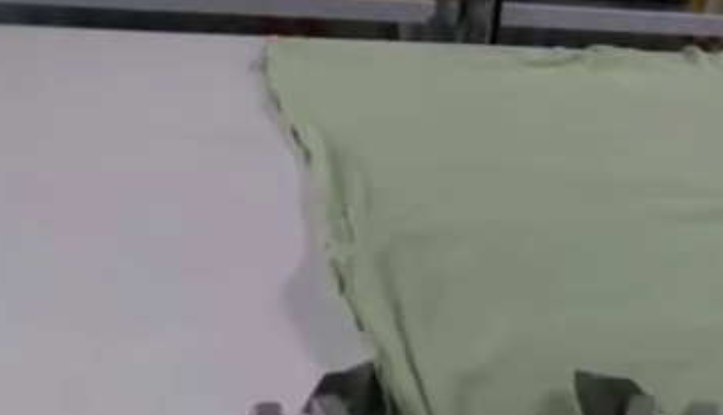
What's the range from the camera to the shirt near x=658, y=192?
39.0cm

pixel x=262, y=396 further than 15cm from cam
Yes

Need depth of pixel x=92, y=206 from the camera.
34.6cm

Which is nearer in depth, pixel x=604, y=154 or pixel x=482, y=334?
Pixel x=482, y=334

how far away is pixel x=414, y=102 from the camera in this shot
49.4cm

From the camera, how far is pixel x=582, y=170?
41.0cm

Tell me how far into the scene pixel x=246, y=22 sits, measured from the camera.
124.7cm

